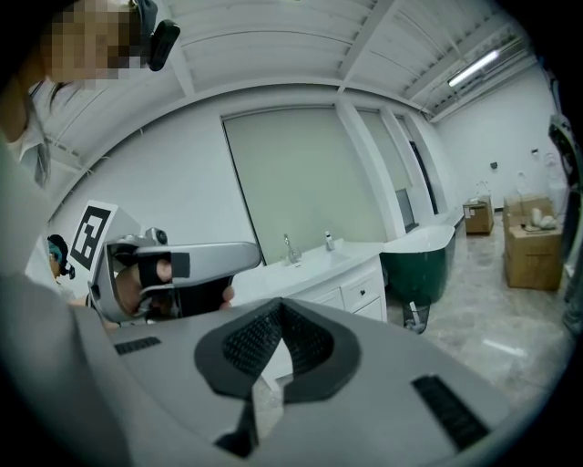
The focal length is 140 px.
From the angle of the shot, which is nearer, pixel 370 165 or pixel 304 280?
pixel 304 280

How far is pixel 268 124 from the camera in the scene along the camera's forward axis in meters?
1.294

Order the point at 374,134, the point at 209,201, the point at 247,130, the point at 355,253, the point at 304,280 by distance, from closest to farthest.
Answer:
the point at 304,280
the point at 355,253
the point at 209,201
the point at 247,130
the point at 374,134

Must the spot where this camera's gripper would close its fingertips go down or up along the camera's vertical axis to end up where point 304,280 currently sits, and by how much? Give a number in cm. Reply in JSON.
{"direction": "down", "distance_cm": 17.7}

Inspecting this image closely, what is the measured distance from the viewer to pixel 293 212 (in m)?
1.295

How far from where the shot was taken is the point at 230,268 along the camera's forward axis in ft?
0.339

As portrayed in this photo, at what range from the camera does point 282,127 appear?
1.321m

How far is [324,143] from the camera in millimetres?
1400

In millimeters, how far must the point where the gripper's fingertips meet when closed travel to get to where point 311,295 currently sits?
649

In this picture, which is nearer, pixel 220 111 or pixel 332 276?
pixel 332 276

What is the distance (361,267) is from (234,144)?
1.558m

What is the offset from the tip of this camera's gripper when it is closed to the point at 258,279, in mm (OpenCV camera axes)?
(-209, 288, 853)

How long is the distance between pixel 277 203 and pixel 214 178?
595 millimetres

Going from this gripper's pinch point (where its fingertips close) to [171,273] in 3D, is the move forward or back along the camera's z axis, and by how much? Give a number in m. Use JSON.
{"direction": "back", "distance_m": 0.022}

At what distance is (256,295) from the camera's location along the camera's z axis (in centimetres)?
63.1

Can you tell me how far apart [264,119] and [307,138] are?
53.2cm

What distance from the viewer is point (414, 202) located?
168.6cm

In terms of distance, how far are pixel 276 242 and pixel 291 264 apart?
29.7 centimetres

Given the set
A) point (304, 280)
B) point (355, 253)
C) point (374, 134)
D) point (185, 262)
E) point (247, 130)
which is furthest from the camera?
point (374, 134)

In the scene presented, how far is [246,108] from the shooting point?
3.914 feet

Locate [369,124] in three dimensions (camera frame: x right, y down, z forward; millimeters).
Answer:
(1223, -1626, 1573)

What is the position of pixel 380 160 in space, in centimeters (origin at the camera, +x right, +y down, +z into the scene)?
(110.6, -85.9, 135.8)

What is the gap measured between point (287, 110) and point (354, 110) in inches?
35.16

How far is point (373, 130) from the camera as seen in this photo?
157.7cm

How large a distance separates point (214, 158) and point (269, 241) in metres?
0.885

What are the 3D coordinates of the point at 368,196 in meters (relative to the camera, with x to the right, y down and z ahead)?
(0.952, -0.428, 1.465)

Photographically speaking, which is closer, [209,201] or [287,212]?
[209,201]
